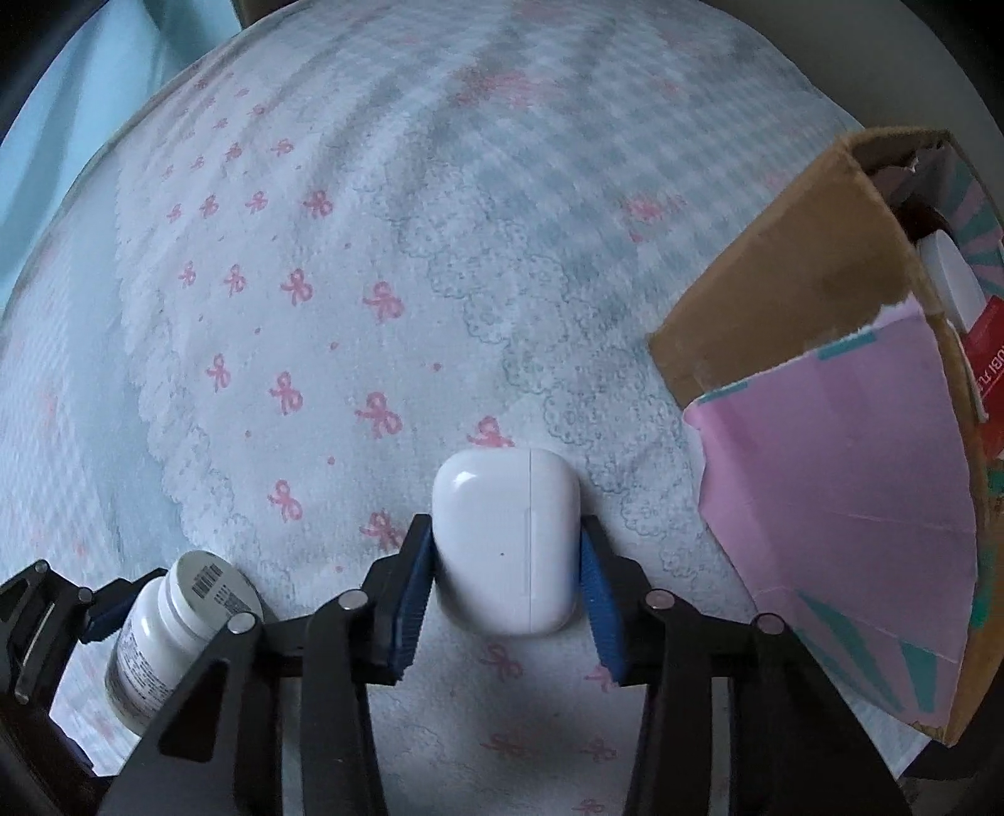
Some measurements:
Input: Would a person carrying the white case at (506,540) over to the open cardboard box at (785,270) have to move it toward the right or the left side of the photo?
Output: Right.
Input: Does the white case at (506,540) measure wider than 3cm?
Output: Yes.
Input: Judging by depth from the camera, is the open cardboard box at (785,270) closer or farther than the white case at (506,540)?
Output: Closer.
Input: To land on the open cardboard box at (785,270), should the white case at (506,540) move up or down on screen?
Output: Up.
